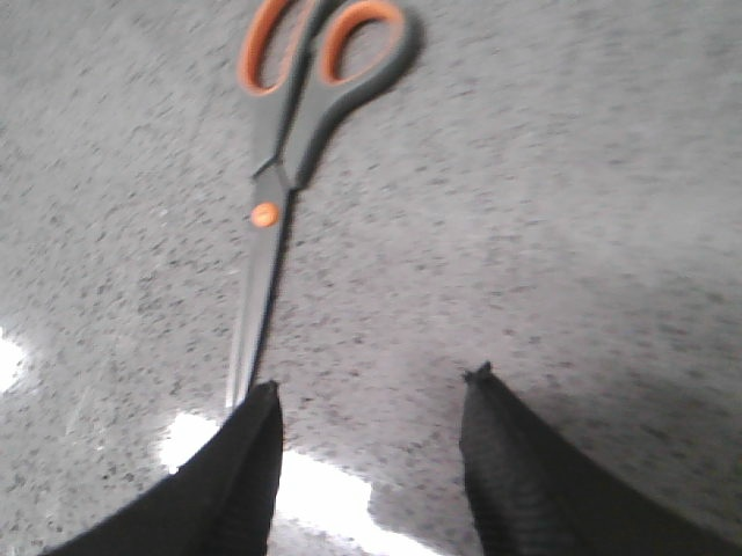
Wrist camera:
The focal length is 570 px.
What is the lateral distance, with direction, from the gripper tips to the scissors at x=299, y=110 in centimetres? -> Compared with the fingertips, the scissors at x=299, y=110 sits off to the side by 3.0 cm to the left.
Tell me how far into the scene the scissors at x=299, y=110 sits, measured from the camera. Report lengths in centimetres. -> From where the picture was taken, the scissors at x=299, y=110 is about 24.0 cm away.
